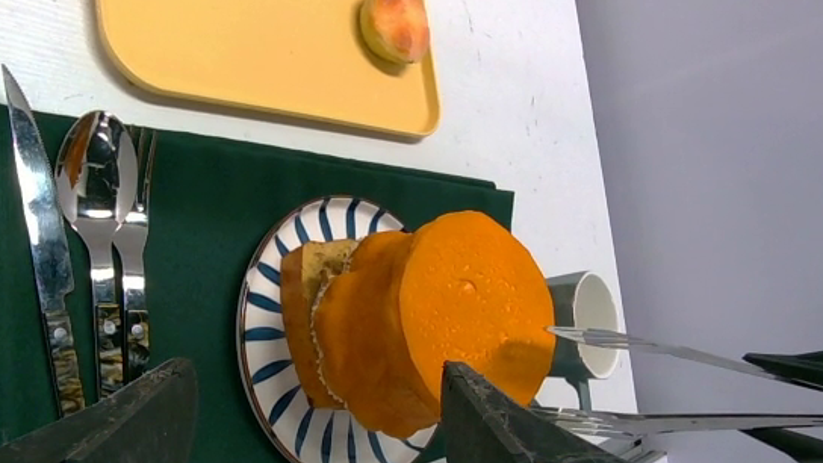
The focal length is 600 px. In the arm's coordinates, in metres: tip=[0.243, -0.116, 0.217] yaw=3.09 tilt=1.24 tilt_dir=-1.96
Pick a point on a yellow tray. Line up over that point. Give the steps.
Yellow tray: at (236, 21)
Spot straight below the gripper: (54, 402)
Offset right in the picture ~ 0.092 m
Offset up in the picture ~ 0.261 m
Picture right, in the arm's axes = (cos(yaw), sin(yaw)) = (cos(3.09), sin(3.09)) = (-0.999, 0.052)
Picture up, in the arm's axes = (-sin(yaw), cos(yaw)) = (-0.052, -0.999)
Move = offset right * picture right + offset up * picture up = 0.092 * (-0.999, 0.052) + 0.261 * (-0.052, -0.999) = (-0.105, -0.256) m
Goal = tip + move = (0.243, -0.116) + (-0.105, -0.256) = (0.138, -0.372) m
Length of the move = sqrt((-0.105)**2 + (-0.256)**2) = 0.277 m
Lined up before the move (within 0.02 m)? 0.277 >= 0.02, so no
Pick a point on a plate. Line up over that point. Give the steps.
Plate: at (324, 441)
Spot straight below the gripper: (54, 402)
Offset right in the picture ~ 0.173 m
Offset up in the picture ~ -0.017 m
Picture right, in the arm's axes = (cos(yaw), sin(yaw)) = (cos(3.09), sin(3.09)) = (-0.999, 0.052)
Picture up, in the arm's axes = (-sin(yaw), cos(yaw)) = (-0.052, -0.999)
Move = offset right * picture right + offset up * picture up = 0.173 * (-0.999, 0.052) + (-0.017) * (-0.052, -0.999) = (-0.172, 0.026) m
Goal = tip + move = (0.243, -0.116) + (-0.172, 0.026) = (0.071, -0.090) m
Length of the move = sqrt((-0.172)**2 + 0.026**2) = 0.174 m
Lined up before the move (within 0.02 m)? 0.174 >= 0.02, so no
